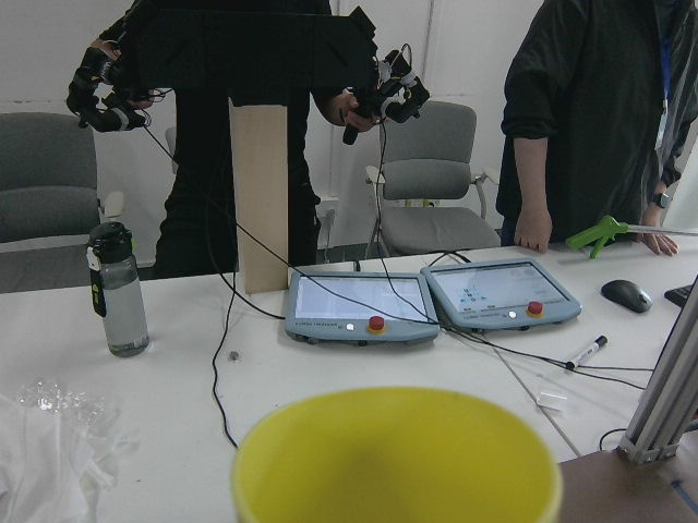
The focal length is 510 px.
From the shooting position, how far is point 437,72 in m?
2.351

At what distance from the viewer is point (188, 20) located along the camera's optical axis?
810mm

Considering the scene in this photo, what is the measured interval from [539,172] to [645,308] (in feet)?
1.339

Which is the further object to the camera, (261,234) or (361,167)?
(361,167)

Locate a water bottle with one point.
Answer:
(118, 290)

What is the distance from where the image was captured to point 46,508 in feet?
2.043

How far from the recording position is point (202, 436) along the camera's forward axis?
0.760 meters

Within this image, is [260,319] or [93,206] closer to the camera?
[260,319]

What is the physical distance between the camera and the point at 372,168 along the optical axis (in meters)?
2.202

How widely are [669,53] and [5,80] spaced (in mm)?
2181

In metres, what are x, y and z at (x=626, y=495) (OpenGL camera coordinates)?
(0.326, -0.272, -0.594)

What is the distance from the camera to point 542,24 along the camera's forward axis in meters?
1.201

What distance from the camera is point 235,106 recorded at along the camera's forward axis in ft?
2.969

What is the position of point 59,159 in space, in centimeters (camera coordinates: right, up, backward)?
(-102.2, 37.0, -178.5)

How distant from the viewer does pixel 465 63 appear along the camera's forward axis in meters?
2.363

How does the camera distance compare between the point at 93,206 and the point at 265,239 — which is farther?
the point at 93,206

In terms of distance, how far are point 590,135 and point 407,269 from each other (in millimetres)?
563

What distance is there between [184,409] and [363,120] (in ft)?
2.178
